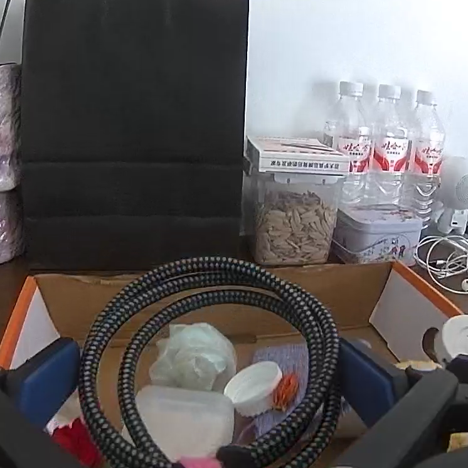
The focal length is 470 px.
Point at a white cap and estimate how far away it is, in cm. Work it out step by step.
Location: (253, 385)
Opposite edges: (232, 404), (282, 372)
Size in the image = √((282 − 232)² + (404 − 372)²) = 59 px
True size ≈ 3.8 cm
Depth = focal length × true size / size in the image = 470 × 3.8 / 59 = 30.3 cm
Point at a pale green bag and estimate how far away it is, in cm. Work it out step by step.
Location: (196, 354)
Opposite edges: (158, 350), (236, 362)
Size in the image = √((236 − 158)² + (362 − 350)²) = 79 px
True size ≈ 5.4 cm
Depth = focal length × true size / size in the image = 470 × 5.4 / 79 = 32.1 cm
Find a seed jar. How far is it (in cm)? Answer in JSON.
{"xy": [296, 212], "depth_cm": 54.2}
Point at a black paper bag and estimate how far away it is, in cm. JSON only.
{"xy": [136, 125], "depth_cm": 49.9}
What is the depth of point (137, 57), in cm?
47.7
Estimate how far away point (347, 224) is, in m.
0.57
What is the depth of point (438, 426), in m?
0.08
